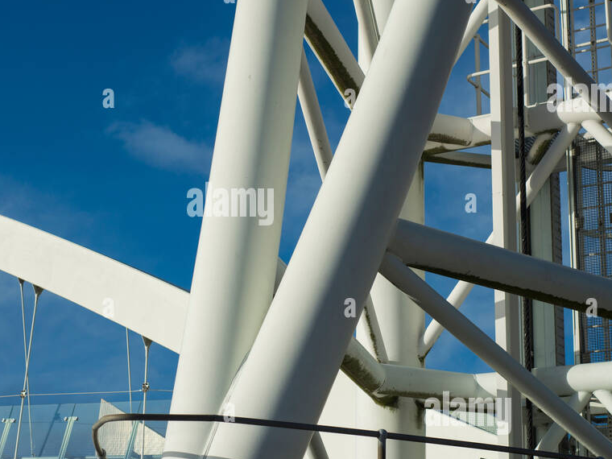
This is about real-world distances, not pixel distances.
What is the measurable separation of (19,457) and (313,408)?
15114 mm

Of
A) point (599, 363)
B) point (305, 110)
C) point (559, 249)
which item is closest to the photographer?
point (305, 110)

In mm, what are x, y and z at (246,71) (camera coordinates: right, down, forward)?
(-408, -1075, 7498)

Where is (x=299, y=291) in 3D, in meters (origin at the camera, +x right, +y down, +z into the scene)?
(-0.04, 0.35, 6.20)

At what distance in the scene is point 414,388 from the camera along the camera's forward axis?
10.2 meters

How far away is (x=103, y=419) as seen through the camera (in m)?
6.17

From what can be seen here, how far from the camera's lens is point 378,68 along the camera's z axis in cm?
647

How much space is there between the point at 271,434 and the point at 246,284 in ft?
4.25

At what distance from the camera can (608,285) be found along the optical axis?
785cm

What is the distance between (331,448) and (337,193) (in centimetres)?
989

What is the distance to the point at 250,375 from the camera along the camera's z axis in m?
6.27

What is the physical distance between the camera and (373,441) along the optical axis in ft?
36.2

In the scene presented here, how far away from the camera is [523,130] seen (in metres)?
10.4

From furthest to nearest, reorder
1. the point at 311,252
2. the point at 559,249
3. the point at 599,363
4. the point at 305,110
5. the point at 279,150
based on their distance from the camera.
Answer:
the point at 559,249
the point at 599,363
the point at 305,110
the point at 279,150
the point at 311,252

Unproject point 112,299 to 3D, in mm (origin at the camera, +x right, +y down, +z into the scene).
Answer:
(-3213, 1157, 18139)

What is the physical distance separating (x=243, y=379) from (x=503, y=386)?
16.9 ft

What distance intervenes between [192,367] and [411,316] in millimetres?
4073

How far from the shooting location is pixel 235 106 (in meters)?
7.48

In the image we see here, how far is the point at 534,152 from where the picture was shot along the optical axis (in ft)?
46.6

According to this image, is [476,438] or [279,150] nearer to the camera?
[279,150]

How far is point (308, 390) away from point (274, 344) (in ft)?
1.05

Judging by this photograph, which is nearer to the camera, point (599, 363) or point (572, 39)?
point (599, 363)

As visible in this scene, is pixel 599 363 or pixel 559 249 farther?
pixel 559 249
